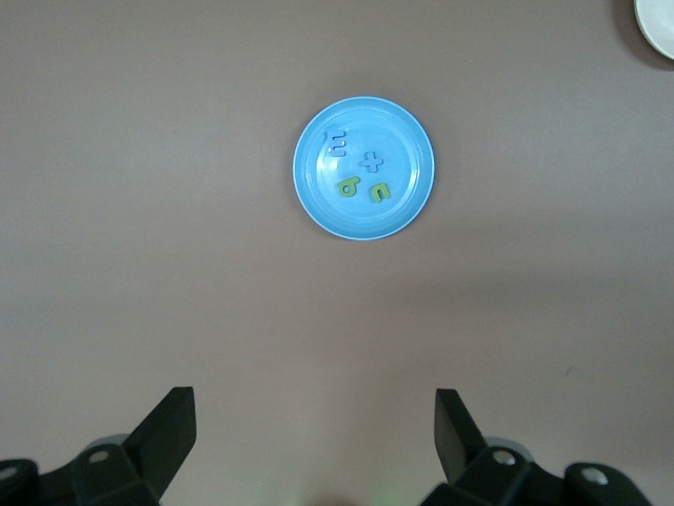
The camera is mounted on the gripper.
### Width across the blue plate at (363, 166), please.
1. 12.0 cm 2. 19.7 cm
2

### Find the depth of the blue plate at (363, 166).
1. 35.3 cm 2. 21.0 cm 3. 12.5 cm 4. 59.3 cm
4

